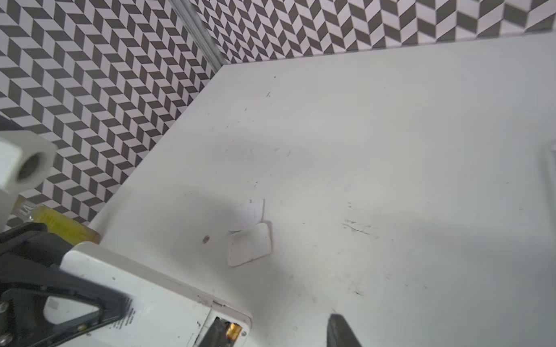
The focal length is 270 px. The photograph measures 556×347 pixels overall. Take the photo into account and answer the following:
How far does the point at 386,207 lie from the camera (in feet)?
0.90

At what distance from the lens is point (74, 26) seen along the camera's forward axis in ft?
1.68

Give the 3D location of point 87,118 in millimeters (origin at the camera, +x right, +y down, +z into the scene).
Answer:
(-405, -109, 554)

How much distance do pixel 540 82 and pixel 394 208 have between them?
193 mm

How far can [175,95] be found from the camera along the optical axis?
2.277 feet

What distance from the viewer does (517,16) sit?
33.6cm

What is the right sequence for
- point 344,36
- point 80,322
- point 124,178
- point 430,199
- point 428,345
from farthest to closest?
point 124,178
point 344,36
point 430,199
point 428,345
point 80,322

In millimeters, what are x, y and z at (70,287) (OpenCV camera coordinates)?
(-137, 71, 170)

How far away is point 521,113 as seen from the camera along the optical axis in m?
0.28

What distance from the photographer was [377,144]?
32.7 cm

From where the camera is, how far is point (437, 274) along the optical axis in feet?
0.73

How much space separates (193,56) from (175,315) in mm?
673

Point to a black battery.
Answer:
(233, 332)

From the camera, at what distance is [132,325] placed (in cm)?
18.6

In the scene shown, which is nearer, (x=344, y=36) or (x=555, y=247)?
(x=555, y=247)

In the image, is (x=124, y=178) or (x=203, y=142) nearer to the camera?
(x=203, y=142)

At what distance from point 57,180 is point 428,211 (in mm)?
651

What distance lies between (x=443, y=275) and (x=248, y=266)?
0.18 meters
